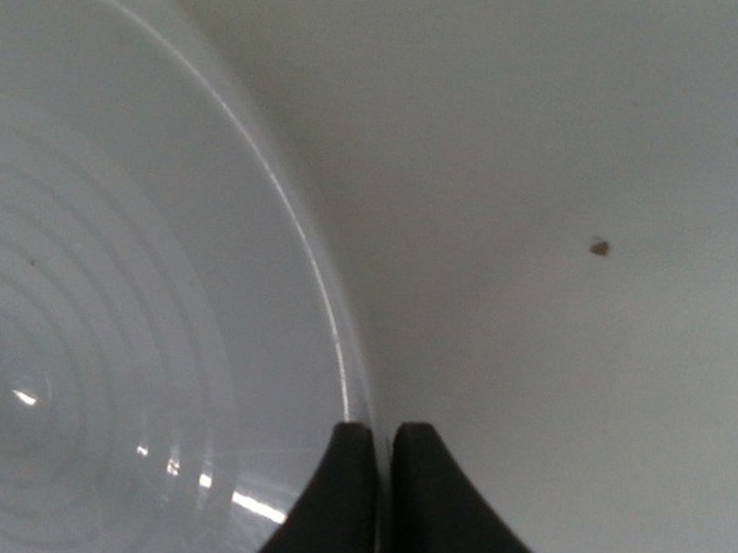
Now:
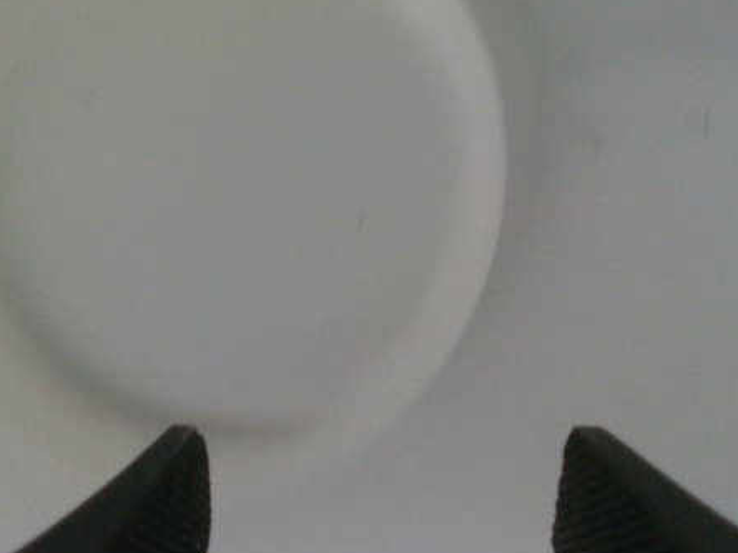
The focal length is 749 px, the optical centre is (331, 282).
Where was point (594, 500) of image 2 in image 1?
on the gripper
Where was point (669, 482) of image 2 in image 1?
on the gripper
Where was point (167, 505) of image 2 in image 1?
on the gripper
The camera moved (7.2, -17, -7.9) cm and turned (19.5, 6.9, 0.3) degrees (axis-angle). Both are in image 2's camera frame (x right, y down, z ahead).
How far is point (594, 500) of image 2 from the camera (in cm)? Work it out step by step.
In image 1: it moves with the camera, so can't triangulate
Estimated depth ≈ 10.1 cm
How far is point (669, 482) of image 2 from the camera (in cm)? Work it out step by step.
In image 1: it moves with the camera, so can't triangulate
Estimated depth ≈ 9.7 cm
